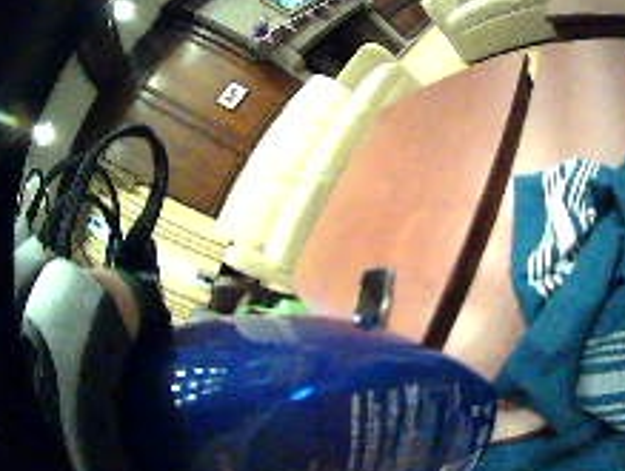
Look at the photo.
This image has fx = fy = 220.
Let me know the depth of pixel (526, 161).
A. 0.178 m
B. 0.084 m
A.
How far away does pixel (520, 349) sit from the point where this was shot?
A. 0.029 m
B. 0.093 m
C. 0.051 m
B.
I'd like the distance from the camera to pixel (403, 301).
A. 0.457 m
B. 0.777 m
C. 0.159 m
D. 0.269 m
D.
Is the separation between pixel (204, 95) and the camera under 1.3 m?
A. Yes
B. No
B.
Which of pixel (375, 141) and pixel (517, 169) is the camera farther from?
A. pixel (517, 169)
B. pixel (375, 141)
B.
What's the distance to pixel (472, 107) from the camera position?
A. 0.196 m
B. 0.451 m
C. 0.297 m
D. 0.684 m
C.
